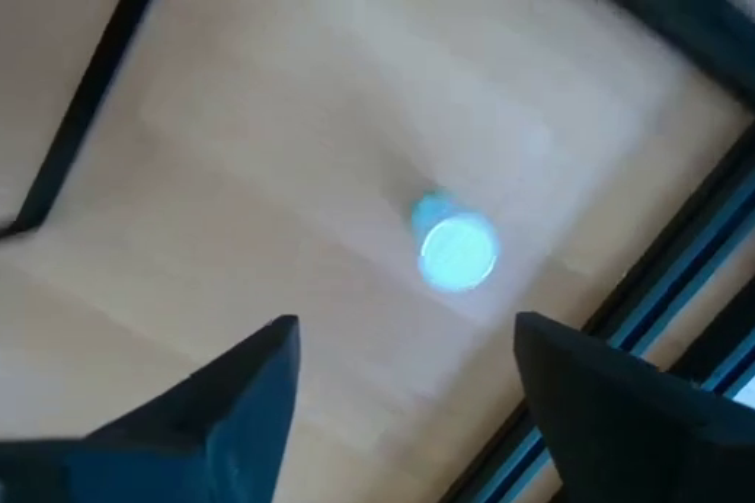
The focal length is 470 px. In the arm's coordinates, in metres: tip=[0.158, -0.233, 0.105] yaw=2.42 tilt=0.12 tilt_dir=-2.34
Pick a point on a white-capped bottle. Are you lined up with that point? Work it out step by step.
White-capped bottle: at (457, 252)
Going straight down, the gripper lands at: (384, 238)
Gap right in the image ≈ 0.021 m
Gap up in the image ≈ 0.008 m, ignoring height (the point only appears below the landing spot because of the viewpoint)
Image right, in the arm's axes = (cos(yaw), sin(yaw)) = (cos(2.42), sin(2.42)) = (-0.751, 0.661)
Image up, in the arm's axes = (-sin(yaw), cos(yaw)) = (-0.661, -0.751)
Move = gap right × image right + gap up × image up = 0.021 × (-0.751, 0.661) + 0.008 × (-0.661, -0.751) = (-0.021, 0.008) m
Target = tip + move = (0.158, -0.233) + (-0.021, 0.008) = (0.137, -0.225) m
Length of the move = √((-0.021)² + 0.008²) = 0.022 m
Lined up (within 0.02 m)? 0.022 ≥ 0.02, so no
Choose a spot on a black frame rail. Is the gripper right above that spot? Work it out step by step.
Black frame rail: at (656, 304)
Going straight down, the gripper lands at: (384, 238)
Gap right in the image ≈ 0.125 m
Gap up in the image ≈ -0.029 m
Image right, in the arm's axes = (cos(yaw), sin(yaw)) = (cos(2.42), sin(2.42)) = (-0.751, 0.661)
Image up, in the arm's axes = (-sin(yaw), cos(yaw)) = (-0.661, -0.751)
Move = gap right × image right + gap up × image up = 0.125 × (-0.751, 0.661) + (-0.029) × (-0.661, -0.751) = (-0.075, 0.104) m
Target = tip + move = (0.158, -0.233) + (-0.075, 0.104) = (0.083, -0.129) m
Length of the move = √((-0.075)² + 0.104²) = 0.128 m
Lined up (within 0.02 m)? 0.128 ≥ 0.02, so no
